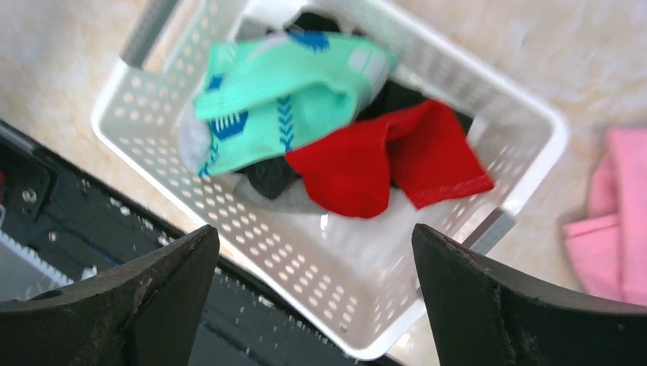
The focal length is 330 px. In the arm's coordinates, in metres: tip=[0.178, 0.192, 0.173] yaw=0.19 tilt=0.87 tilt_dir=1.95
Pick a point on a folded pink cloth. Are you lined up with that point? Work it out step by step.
Folded pink cloth: at (610, 213)
Where the gripper would land if lowered vertically: (353, 206)
Offset right in the picture: about 0.197 m
Offset up in the picture: about -0.002 m
Picture right, in the arm's axes = (cos(yaw), sin(yaw)) = (cos(0.19), sin(0.19)) = (0.982, 0.189)
Picture up, in the arm's axes = (-sin(yaw), cos(yaw)) = (-0.189, 0.982)
Move = offset right * picture right + offset up * picture up = 0.197 * (0.982, 0.189) + (-0.002) * (-0.189, 0.982) = (0.194, 0.035) m
Goal = tip + move = (0.178, 0.192) + (0.194, 0.035) = (0.372, 0.227) m
Length of the move = sqrt(0.194^2 + 0.035^2) = 0.197 m
Lined up (within 0.02 m)? 0.197 >= 0.02, so no
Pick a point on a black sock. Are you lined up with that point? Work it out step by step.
Black sock: at (267, 174)
Where the gripper would land if lowered vertically: (353, 206)
Offset right in the picture: about -0.073 m
Offset up in the picture: about 0.026 m
Picture right, in the arm's axes = (cos(yaw), sin(yaw)) = (cos(0.19), sin(0.19)) = (0.982, 0.189)
Picture up, in the arm's axes = (-sin(yaw), cos(yaw)) = (-0.189, 0.982)
Move = offset right * picture right + offset up * picture up = -0.073 * (0.982, 0.189) + 0.026 * (-0.189, 0.982) = (-0.077, 0.012) m
Goal = tip + move = (0.178, 0.192) + (-0.077, 0.012) = (0.101, 0.204) m
Length of the move = sqrt((-0.077)^2 + 0.012^2) = 0.078 m
Lined up (within 0.02 m)? 0.078 >= 0.02, so no
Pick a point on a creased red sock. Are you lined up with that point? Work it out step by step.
Creased red sock: at (382, 161)
Where the gripper would land if lowered vertically: (353, 206)
Offset right in the picture: about 0.026 m
Offset up in the picture: about 0.035 m
Picture right, in the arm's axes = (cos(yaw), sin(yaw)) = (cos(0.19), sin(0.19)) = (0.982, 0.189)
Picture up, in the arm's axes = (-sin(yaw), cos(yaw)) = (-0.189, 0.982)
Move = offset right * picture right + offset up * picture up = 0.026 * (0.982, 0.189) + 0.035 * (-0.189, 0.982) = (0.019, 0.039) m
Goal = tip + move = (0.178, 0.192) + (0.019, 0.039) = (0.197, 0.231) m
Length of the move = sqrt(0.019^2 + 0.039^2) = 0.043 m
Lined up (within 0.02 m)? 0.043 >= 0.02, so no
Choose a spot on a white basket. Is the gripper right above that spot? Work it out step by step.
White basket: at (526, 122)
Where the gripper would land if lowered vertically: (353, 206)
Offset right in the picture: about 0.122 m
Offset up in the picture: about 0.062 m
Picture right, in the arm's axes = (cos(yaw), sin(yaw)) = (cos(0.19), sin(0.19)) = (0.982, 0.189)
Picture up, in the arm's axes = (-sin(yaw), cos(yaw)) = (-0.189, 0.982)
Move = offset right * picture right + offset up * picture up = 0.122 * (0.982, 0.189) + 0.062 * (-0.189, 0.982) = (0.108, 0.084) m
Goal = tip + move = (0.178, 0.192) + (0.108, 0.084) = (0.286, 0.276) m
Length of the move = sqrt(0.108^2 + 0.084^2) = 0.137 m
Lined up (within 0.02 m)? 0.137 >= 0.02, so no
